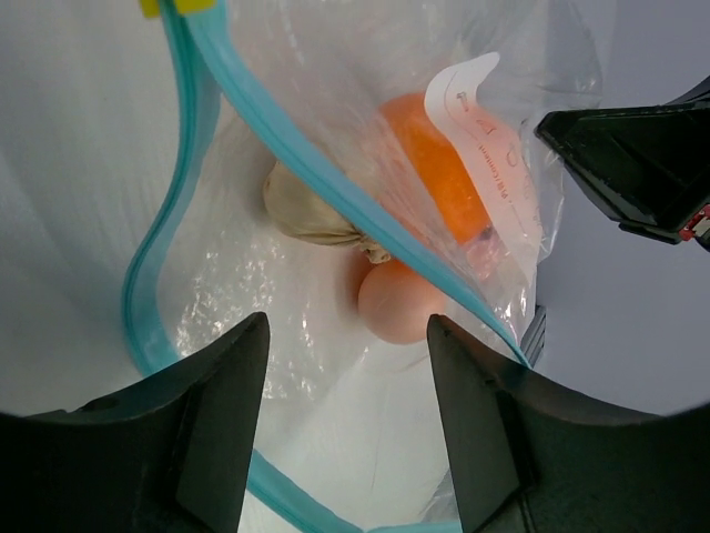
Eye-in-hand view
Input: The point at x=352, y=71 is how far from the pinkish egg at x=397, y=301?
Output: 11.7 centimetres
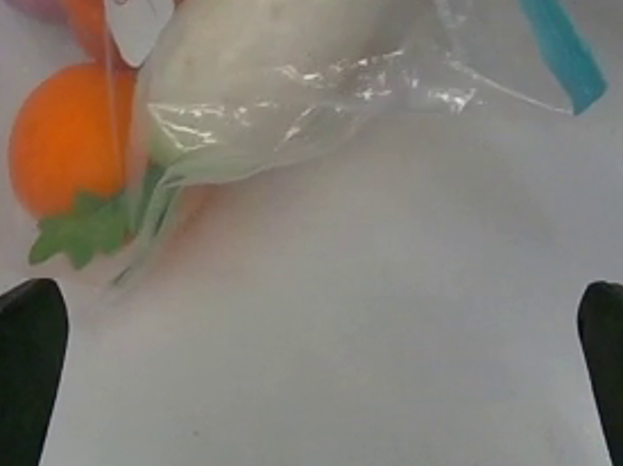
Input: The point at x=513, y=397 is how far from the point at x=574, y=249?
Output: 6.1 centimetres
